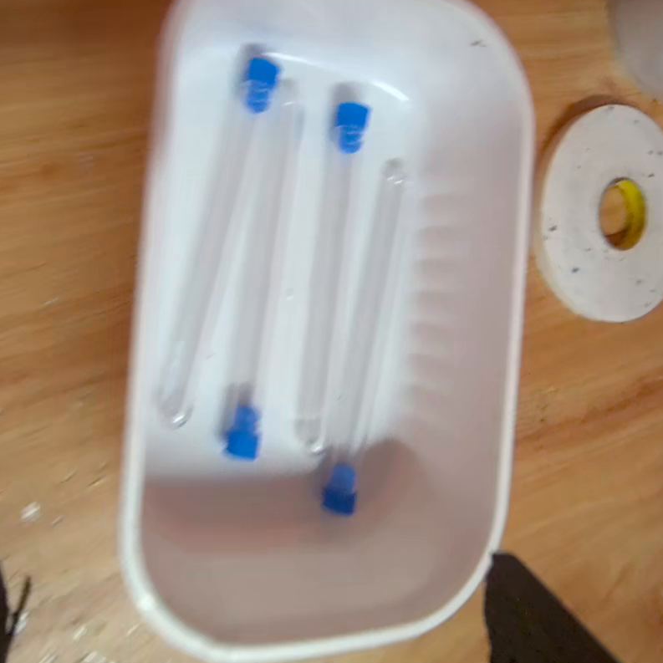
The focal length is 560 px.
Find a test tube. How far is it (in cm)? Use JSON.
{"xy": [253, 94], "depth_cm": 26.1}
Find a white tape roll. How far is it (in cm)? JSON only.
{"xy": [610, 283], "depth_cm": 33.8}
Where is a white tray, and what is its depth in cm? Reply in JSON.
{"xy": [259, 578], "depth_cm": 24.7}
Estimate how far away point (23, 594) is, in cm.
23.8
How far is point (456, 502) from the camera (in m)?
0.257
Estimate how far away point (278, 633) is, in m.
0.210
